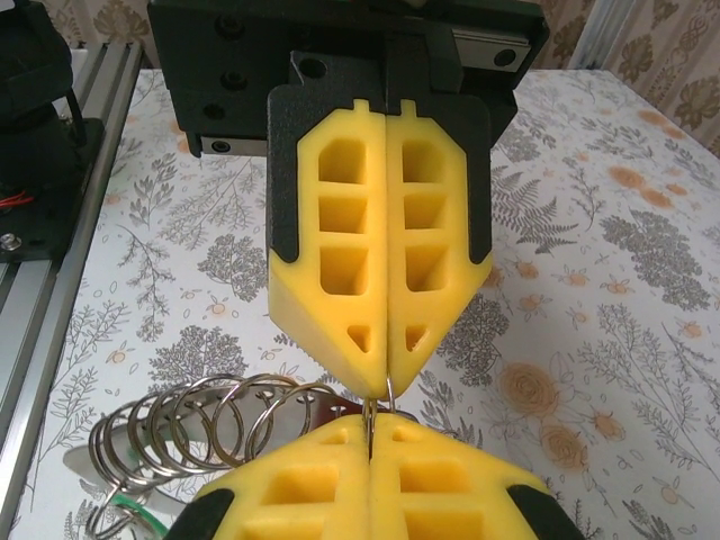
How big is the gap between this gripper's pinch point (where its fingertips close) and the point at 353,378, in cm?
1.3

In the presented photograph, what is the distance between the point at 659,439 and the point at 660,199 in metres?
0.294

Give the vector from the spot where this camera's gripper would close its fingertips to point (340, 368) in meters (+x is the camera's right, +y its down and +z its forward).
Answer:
(-0.006, -0.013, 0.007)

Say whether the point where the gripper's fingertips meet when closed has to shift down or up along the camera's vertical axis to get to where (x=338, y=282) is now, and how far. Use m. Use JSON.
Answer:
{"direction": "up", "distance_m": 0.032}

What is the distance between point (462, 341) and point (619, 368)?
11.8cm

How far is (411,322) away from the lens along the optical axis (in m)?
0.098

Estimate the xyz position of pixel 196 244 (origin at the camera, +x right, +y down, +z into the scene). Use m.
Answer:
(-0.140, -0.021, 0.368)

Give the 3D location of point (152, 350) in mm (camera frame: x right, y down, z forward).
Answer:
(-144, 55, 299)

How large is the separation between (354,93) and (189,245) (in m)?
0.302

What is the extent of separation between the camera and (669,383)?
318 mm

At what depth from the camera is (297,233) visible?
93mm

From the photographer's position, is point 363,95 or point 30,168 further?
point 30,168

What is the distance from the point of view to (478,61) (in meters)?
0.127

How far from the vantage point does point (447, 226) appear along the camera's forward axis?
10.2cm

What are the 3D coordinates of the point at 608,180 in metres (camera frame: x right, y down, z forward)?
(0.275, -0.100, 0.490)

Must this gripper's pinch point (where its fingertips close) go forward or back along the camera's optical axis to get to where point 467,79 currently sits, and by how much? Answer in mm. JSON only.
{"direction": "forward", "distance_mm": 43}

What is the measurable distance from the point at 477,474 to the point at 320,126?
0.246 feet

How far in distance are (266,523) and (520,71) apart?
13.4 cm

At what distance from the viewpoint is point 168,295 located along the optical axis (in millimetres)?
330

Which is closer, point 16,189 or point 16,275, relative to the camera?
point 16,275

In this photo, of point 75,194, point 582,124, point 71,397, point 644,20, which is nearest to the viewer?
point 71,397

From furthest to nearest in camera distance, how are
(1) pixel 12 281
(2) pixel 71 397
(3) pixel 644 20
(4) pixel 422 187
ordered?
(3) pixel 644 20
(1) pixel 12 281
(2) pixel 71 397
(4) pixel 422 187

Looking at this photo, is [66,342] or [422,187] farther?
[66,342]

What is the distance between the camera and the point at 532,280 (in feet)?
1.230

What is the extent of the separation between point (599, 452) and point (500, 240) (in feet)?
0.638

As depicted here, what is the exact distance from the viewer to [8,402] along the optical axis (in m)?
0.265

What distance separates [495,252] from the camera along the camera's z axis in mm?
394
